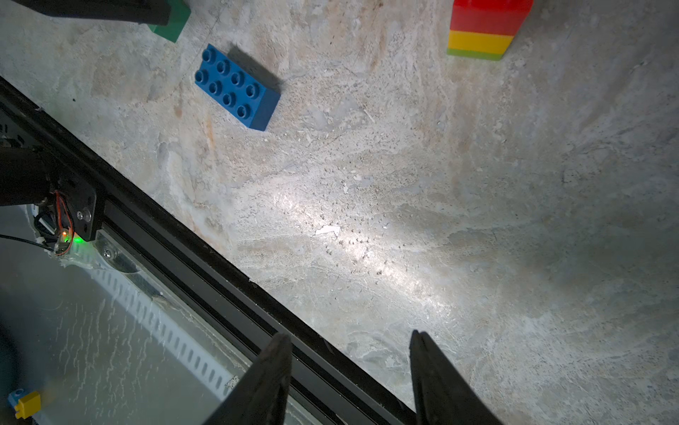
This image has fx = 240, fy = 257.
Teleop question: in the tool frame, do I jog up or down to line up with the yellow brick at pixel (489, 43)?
Up.
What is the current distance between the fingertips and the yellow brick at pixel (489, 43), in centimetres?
Around 15.8 centimetres.
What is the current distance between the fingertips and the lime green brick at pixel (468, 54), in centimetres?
Around 16.4 centimetres.
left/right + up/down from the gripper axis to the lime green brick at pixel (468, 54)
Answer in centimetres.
Right 7.3 centimetres, up 10.2 centimetres.
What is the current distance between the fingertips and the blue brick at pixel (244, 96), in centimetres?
Around 17.2 centimetres.
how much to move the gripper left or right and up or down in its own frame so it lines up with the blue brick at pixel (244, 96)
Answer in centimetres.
Left 7.6 centimetres, up 7.9 centimetres.
